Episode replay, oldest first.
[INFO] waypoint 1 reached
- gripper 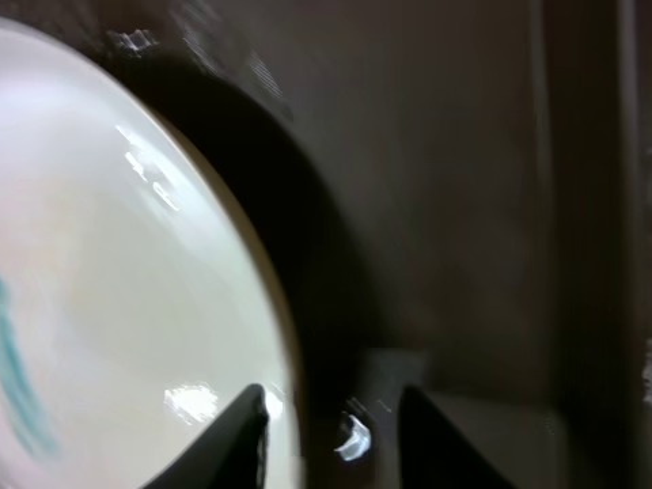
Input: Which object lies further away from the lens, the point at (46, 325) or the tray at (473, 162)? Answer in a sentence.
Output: The more distant is the point at (46, 325).
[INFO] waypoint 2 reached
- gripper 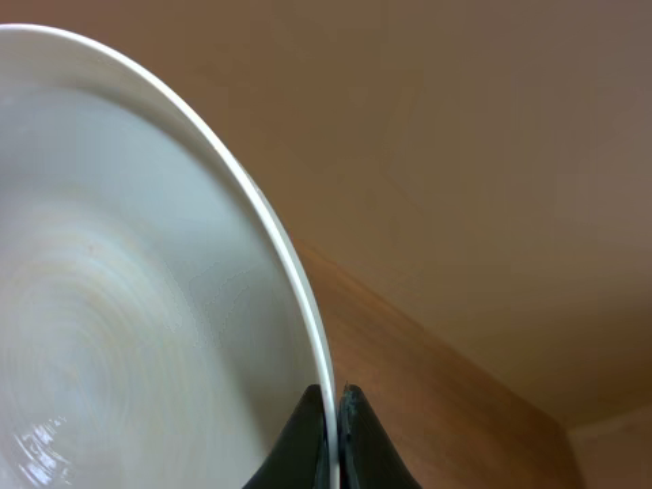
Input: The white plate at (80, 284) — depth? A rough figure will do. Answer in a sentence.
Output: That's 5 in.
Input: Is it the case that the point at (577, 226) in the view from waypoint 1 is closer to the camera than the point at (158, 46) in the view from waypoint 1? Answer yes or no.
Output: Yes.
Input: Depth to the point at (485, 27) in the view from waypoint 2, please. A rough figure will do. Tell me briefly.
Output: About 17 in from the camera.
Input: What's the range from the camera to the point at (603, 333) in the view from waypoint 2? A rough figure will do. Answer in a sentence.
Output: It's roughly 29 in from the lens.
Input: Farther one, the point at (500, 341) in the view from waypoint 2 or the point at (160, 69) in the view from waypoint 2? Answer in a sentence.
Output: My answer is the point at (500, 341) in the view from waypoint 2.
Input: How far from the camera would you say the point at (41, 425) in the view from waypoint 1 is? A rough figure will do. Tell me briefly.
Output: Estimated at 6 in.
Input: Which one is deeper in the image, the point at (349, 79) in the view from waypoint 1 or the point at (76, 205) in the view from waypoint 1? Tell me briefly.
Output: the point at (76, 205) in the view from waypoint 1
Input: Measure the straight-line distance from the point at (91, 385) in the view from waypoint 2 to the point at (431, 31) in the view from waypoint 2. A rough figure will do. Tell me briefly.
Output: Roughly 17 in.
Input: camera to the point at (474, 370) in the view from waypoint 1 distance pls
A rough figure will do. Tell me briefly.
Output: Approximately 4 in.
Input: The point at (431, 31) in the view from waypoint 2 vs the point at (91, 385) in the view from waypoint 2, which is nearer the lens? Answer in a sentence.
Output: The point at (91, 385) in the view from waypoint 2 is nearer the lens.
